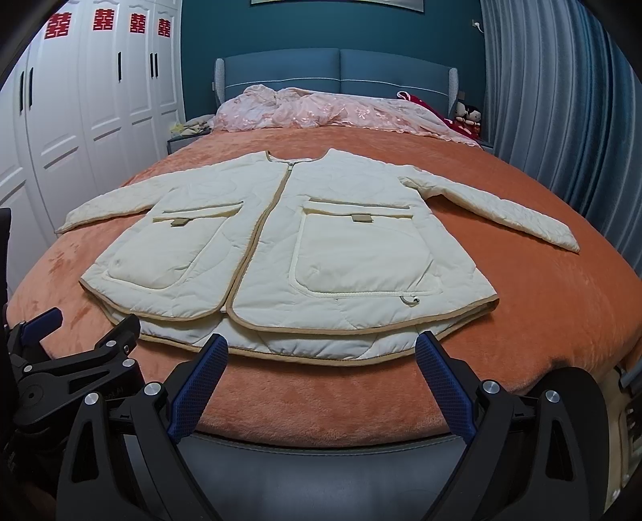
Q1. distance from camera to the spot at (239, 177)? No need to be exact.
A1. ~50 cm

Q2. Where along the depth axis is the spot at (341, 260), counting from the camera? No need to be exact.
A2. ~26 cm

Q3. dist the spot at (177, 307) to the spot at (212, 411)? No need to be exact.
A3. ~10 cm

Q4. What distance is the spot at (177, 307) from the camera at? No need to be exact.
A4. ~21 cm

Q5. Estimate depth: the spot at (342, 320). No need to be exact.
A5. ~21 cm

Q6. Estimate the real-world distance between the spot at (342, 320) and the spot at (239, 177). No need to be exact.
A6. ~43 cm

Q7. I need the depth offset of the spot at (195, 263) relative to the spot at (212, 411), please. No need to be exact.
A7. ~10 cm

